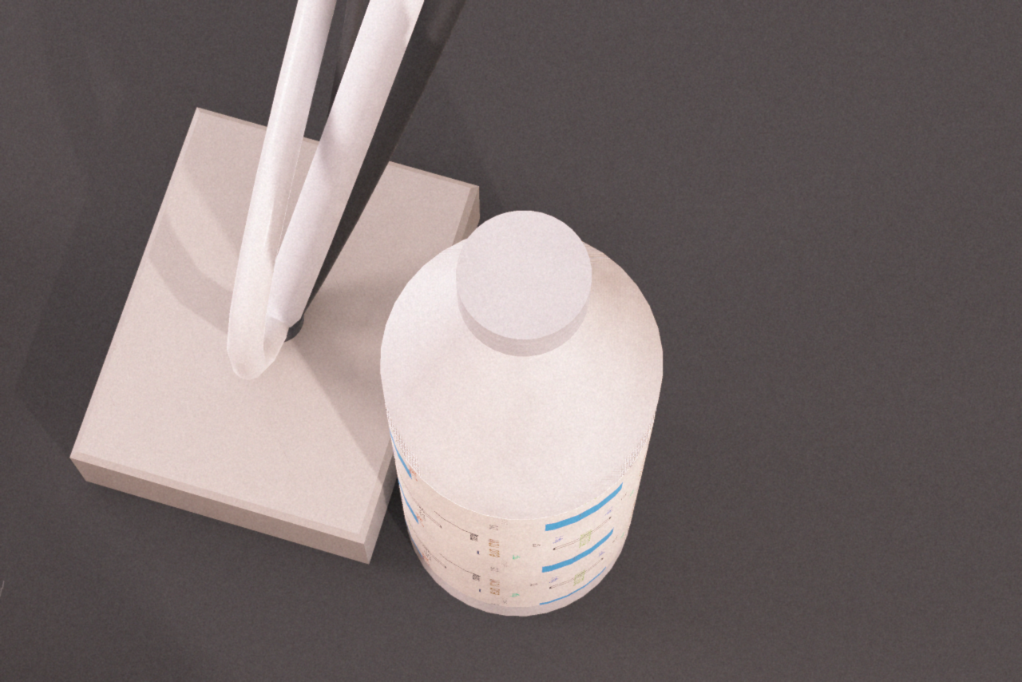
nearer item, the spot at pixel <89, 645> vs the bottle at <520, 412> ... bottle at <520, 412>
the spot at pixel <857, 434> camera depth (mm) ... 743
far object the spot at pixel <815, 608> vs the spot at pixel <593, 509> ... spot at pixel <815, 608>
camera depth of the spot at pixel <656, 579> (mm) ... 729
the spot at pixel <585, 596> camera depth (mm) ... 728
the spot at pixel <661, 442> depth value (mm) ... 742
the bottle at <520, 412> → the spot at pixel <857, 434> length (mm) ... 215
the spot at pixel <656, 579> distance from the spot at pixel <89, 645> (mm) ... 174
